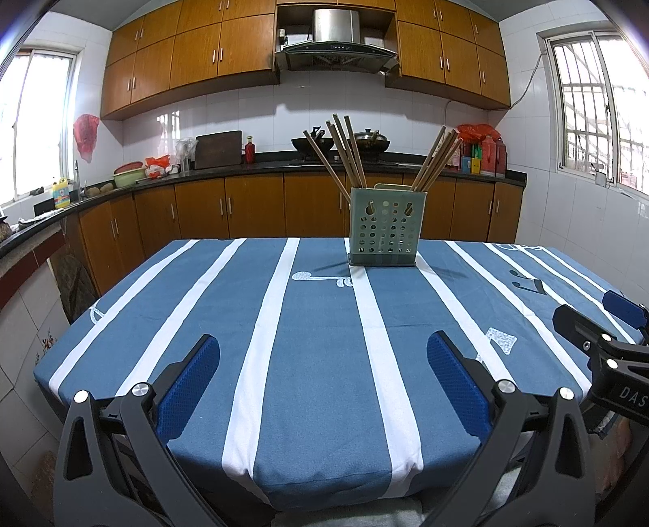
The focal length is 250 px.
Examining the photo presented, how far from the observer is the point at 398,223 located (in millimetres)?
422

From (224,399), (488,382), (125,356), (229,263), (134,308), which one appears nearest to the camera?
(488,382)

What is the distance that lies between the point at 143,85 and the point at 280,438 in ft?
7.62

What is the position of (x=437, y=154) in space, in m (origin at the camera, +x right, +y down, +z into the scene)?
(0.185, -0.176, 0.350)

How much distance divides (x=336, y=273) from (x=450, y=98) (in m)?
2.28

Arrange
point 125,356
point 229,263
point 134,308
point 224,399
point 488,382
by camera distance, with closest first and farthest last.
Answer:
1. point 488,382
2. point 224,399
3. point 125,356
4. point 134,308
5. point 229,263

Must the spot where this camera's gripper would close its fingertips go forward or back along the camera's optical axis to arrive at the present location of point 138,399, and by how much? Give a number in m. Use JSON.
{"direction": "back", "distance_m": 0.074}

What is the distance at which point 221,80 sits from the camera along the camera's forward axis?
135.5 centimetres

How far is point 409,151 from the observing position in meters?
1.94

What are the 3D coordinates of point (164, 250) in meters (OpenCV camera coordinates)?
(-0.391, -0.032, 0.525)

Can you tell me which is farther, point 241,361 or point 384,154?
point 384,154

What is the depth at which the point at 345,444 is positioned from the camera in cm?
15.8

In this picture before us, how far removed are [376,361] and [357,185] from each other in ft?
0.90

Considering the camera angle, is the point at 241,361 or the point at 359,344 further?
the point at 359,344

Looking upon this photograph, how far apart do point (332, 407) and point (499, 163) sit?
7.653 ft

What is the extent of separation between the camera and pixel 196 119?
5.586 feet

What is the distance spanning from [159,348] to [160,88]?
2041mm

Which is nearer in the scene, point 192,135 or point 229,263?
point 229,263

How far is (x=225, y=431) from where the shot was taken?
0.529ft

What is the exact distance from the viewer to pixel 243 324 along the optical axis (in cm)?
29.5

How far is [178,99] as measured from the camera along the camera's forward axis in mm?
1552

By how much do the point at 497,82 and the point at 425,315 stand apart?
2.37 m

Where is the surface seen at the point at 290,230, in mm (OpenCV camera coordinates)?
(-212, -213, 1593)

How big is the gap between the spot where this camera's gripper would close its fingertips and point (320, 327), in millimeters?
172

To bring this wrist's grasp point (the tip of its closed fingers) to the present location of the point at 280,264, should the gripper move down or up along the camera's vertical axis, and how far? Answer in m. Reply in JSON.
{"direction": "up", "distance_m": 0.032}

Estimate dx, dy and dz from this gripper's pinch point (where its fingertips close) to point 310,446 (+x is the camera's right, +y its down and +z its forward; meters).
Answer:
(-0.010, 0.108, 0.026)

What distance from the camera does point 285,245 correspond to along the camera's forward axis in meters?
0.55
